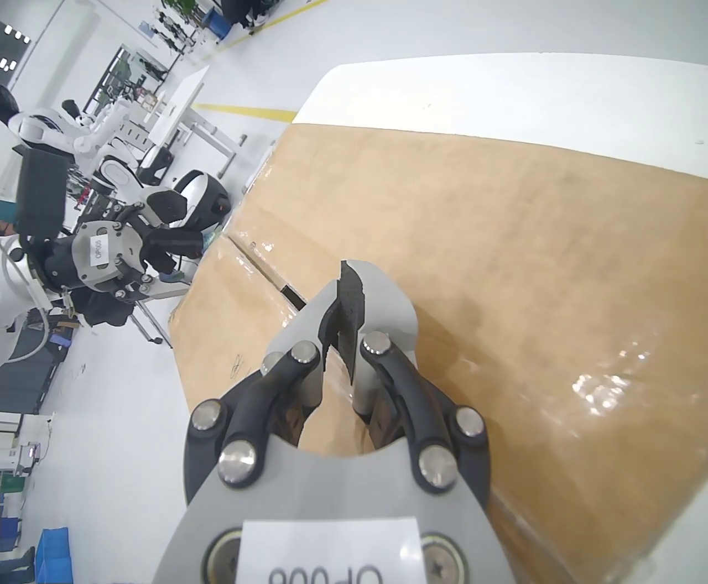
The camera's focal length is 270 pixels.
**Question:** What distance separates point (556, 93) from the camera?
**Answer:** About 26 cm.

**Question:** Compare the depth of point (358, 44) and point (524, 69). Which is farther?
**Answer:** Point (358, 44), I'd say.

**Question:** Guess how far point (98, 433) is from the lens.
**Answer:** 235 cm from the camera.

